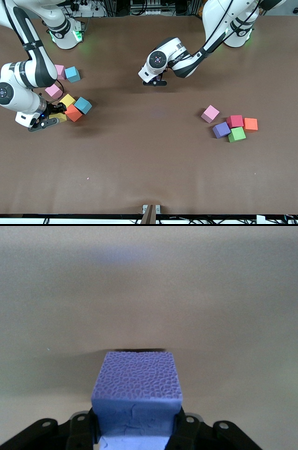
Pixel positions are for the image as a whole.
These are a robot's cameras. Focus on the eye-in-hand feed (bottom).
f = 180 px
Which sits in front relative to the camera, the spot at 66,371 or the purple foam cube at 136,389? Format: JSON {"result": "purple foam cube at 136,389"}
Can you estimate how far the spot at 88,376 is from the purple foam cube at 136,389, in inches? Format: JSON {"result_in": 3.3}
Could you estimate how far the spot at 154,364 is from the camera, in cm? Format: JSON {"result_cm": 14.9}
